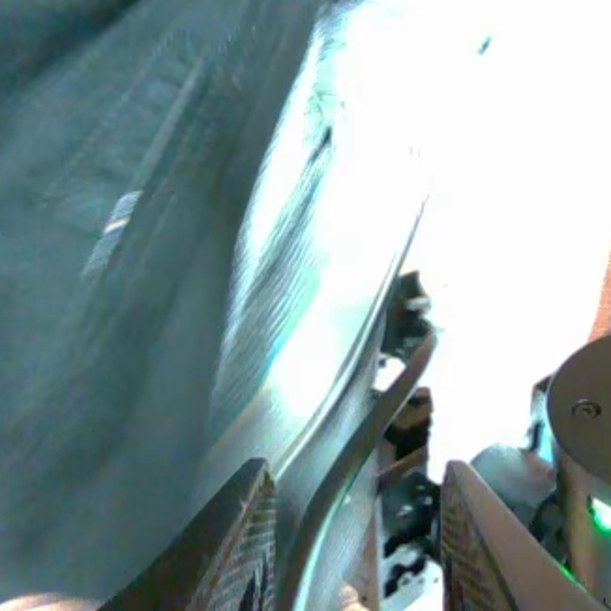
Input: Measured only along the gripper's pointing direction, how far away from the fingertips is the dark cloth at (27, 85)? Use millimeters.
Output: 154 millimeters
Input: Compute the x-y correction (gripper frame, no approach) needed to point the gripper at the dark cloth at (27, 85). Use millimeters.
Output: Left: 121 millimeters, up: 38 millimeters
